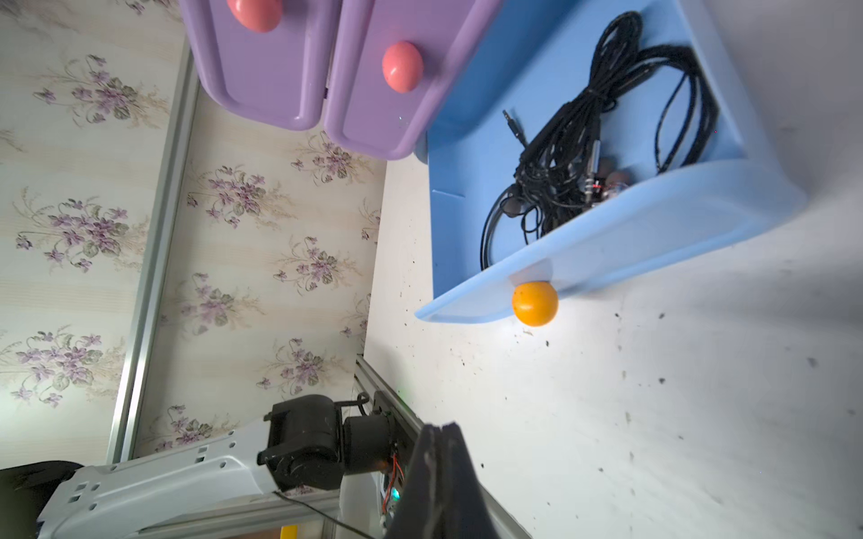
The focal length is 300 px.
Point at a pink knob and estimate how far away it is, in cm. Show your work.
Location: (402, 59)
Edge pixels: (384, 76), (421, 57)
Span in pixels = √((421 - 384)² + (76 - 57)²) = 42 px
True span ≈ 2.3 cm
Depth = focal length × true span / span in pixels = 300 × 2.3 / 42 = 16.4 cm
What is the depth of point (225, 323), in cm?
60.3
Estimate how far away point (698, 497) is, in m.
0.120
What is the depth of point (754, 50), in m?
0.120
